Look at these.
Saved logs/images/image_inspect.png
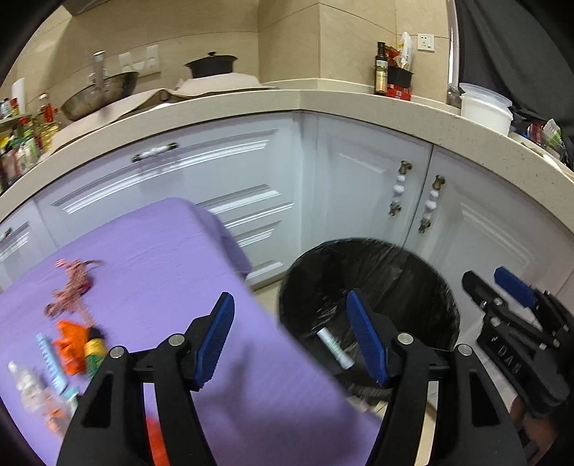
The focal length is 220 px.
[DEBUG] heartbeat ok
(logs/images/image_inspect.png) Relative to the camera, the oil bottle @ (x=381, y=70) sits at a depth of 55.1cm.
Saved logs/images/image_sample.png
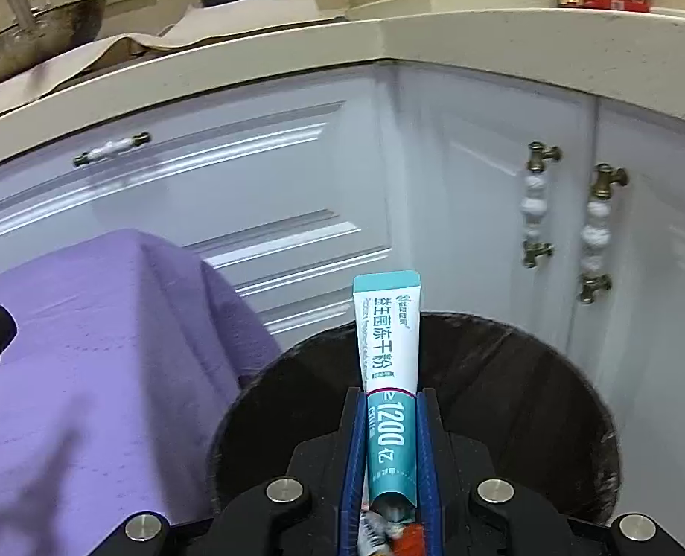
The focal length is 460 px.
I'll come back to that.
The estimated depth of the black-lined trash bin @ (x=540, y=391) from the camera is 32.4cm.
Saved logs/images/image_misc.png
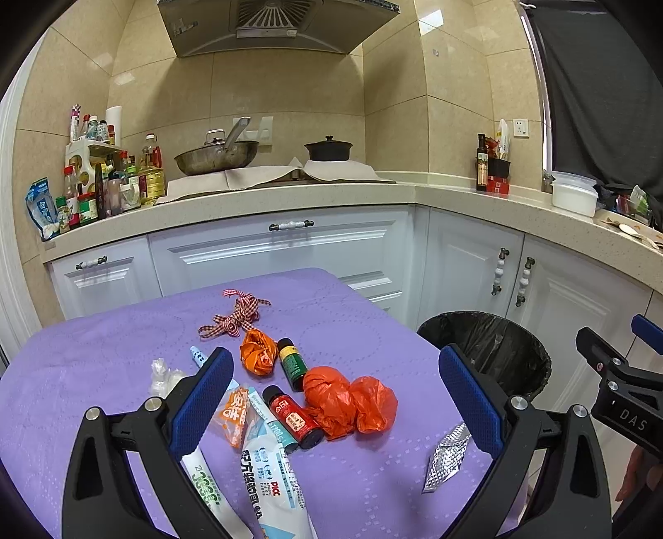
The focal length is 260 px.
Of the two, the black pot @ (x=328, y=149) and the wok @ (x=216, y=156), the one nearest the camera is the wok.
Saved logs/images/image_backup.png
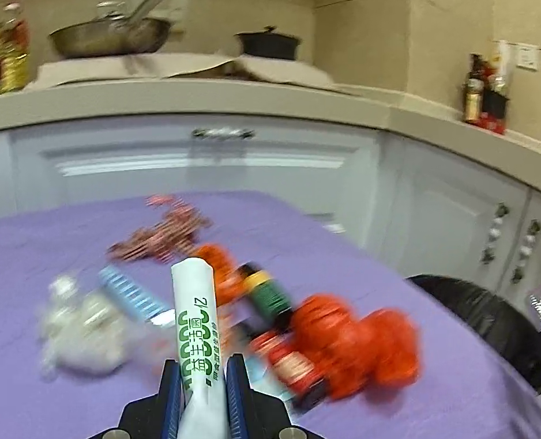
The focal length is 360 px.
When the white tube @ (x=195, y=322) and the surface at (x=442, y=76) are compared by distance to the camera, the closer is the white tube @ (x=195, y=322).
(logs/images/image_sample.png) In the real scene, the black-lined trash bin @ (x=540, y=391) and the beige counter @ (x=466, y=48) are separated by 32.6cm, point to point.
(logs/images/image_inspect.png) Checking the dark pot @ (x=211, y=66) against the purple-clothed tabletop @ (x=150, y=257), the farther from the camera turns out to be the dark pot.
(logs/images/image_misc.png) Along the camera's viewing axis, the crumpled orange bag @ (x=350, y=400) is 18.6cm out.
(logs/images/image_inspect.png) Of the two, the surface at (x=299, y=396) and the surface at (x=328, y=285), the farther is the surface at (x=328, y=285).
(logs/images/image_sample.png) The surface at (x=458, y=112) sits 50.2cm from the camera.
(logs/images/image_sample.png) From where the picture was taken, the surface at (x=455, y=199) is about 57.6cm away.
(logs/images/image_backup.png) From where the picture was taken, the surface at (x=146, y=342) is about 21.4cm away.
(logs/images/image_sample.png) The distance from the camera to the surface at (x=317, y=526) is 7.1cm.
